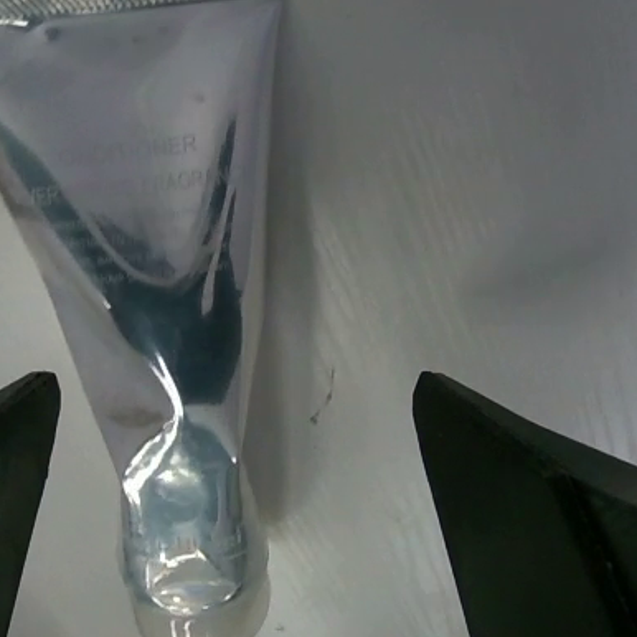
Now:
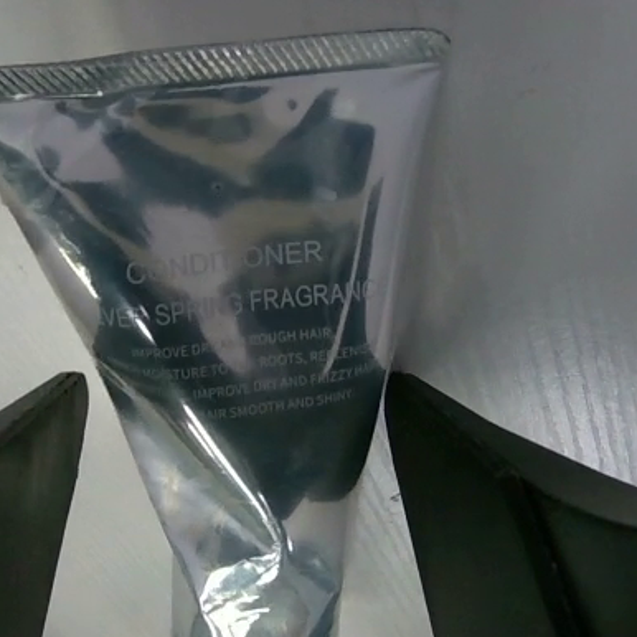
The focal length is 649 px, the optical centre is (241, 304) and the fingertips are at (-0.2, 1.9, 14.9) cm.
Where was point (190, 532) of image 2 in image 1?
[115, 412]
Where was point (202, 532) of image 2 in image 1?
[123, 411]
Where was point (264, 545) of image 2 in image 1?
[163, 411]
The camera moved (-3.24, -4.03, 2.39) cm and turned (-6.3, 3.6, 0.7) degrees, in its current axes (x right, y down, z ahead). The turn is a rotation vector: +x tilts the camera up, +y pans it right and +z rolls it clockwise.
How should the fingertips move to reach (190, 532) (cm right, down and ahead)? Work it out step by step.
Same point in image 1: (115, 412)
Lens distortion: small
With the camera's turn undone = (115, 412) rotated by (6.3, -3.6, -0.7) degrees = (75, 342)
Shift in y = 342 - 532 = -190 px
Pixels from centre = 342 - 304 = 38 px
Depth = (focal length × move down - pixels from centre × move ahead) / shift = (649 × (-4.03) - 38 × 2.39) / (-190) = (-2615.47 - 90.82) / (-190) = -2706.29 / (-190) = 14.2 cm
Right of the camera = (x - centre x) × depth / focal length = (190 - 241) × 14.2 / 649 = -1.1 cm
Down from the camera = (y - centre y) × depth / focal length = (532 - 304) × 14.2 / 649 = 5.0 cm
Offset = (right, down, depth) - fingertips = (-1.1, 5.0, 14.2) - (-0.2, 1.9, 14.9) = (-0.9, 3.1, -0.7) cm
Would closing now pinch that exact spot? maybe
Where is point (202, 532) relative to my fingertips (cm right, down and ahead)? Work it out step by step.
Same point in image 1: (123, 411)
Lens distortion: small
With the camera's turn undone = (123, 411) rotated by (6.3, -3.6, -0.7) degrees = (83, 341)
Shift in y = 341 - 532 = -191 px
Pixels from centre = 341 - 304 = 37 px
Depth = (focal length × move down - pixels from centre × move ahead) / shift = (649 × (-4.03) - 37 × 2.39) / (-191) = (-2615.47 - 88.43) / (-191) = -2703.9 / (-191) = 14.2 cm
Right of the camera = (x - centre x) × depth / focal length = (202 - 241) × 14.2 / 649 = -0.9 cm
Down from the camera = (y - centre y) × depth / focal length = (532 - 304) × 14.2 / 649 = 5.0 cm
Offset = (right, down, depth) - fingertips = (-0.9, 5.0, 14.2) - (-0.2, 1.9, 14.9) = (-0.7, 3.1, -0.7) cm
Would closing now pinch that exact spot? maybe
